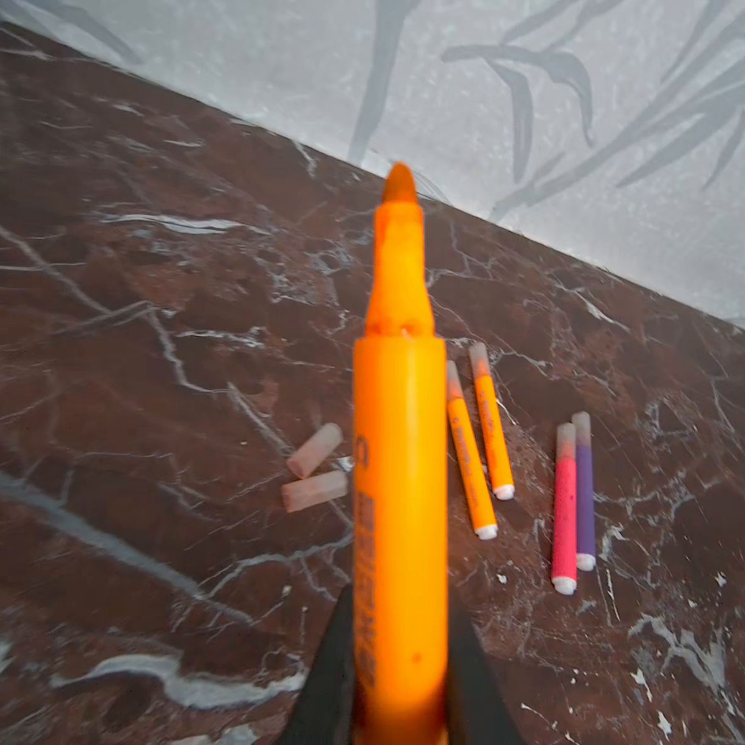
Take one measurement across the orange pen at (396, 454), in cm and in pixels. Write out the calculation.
Physical size ~ 1.4 cm
Opposite edges: (354, 454), (446, 454)
Apparent size = 446 - 354 = 92 px
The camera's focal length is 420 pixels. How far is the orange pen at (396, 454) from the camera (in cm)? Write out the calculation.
Distance from the camera = focal length * physical size / apparent size = 420 * 1.4 / 92 = 6.4 cm
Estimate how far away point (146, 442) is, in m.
0.237
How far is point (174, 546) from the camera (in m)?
0.214
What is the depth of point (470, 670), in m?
0.069
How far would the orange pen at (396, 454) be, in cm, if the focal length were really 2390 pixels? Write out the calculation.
Distance from the camera = focal length * physical size / apparent size = 2390 * 1.4 / 92 = 36.4 cm
